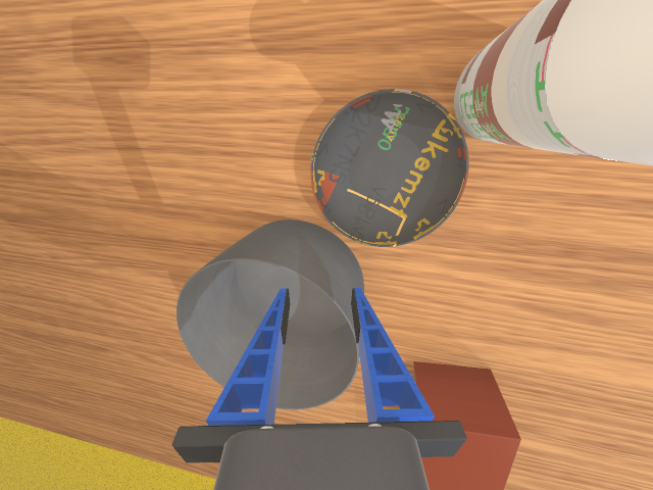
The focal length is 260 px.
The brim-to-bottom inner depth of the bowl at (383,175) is 2.6cm.
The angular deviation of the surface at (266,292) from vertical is 90 degrees.
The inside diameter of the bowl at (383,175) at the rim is 10.9cm.
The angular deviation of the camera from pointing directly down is 27 degrees.
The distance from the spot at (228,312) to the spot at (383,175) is 20.5cm.
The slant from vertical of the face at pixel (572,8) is 0 degrees.
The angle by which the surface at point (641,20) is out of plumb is 25 degrees.
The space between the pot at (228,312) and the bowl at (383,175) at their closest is 1.5cm.
